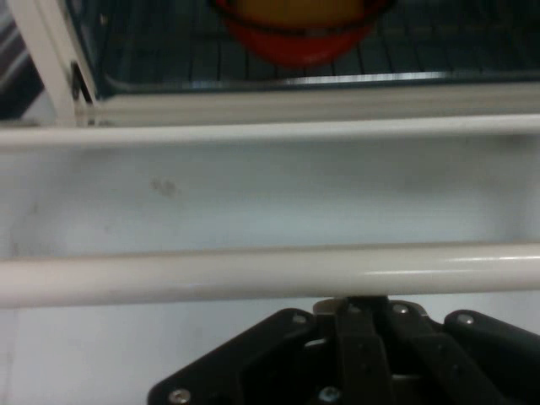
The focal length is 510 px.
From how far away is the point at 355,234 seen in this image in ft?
1.217

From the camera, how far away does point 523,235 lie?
0.368 metres

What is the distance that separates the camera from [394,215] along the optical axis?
0.381 meters

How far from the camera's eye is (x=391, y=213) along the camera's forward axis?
15.02 inches

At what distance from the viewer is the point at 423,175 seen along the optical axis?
404 mm

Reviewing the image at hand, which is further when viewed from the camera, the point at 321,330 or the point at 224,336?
the point at 224,336

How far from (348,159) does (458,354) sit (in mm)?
313

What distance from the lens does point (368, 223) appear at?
0.377 meters

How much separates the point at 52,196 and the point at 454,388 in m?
0.368

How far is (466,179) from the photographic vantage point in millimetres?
401

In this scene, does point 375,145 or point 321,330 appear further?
point 375,145

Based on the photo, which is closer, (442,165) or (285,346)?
(285,346)

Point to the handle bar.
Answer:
[271,274]

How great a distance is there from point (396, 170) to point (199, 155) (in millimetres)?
160

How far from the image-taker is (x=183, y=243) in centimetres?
37.0

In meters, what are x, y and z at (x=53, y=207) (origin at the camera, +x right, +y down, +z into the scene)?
(-0.166, 0.004, 0.394)

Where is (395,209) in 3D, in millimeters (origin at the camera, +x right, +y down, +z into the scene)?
(94, 6, 384)

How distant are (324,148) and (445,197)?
0.102 meters
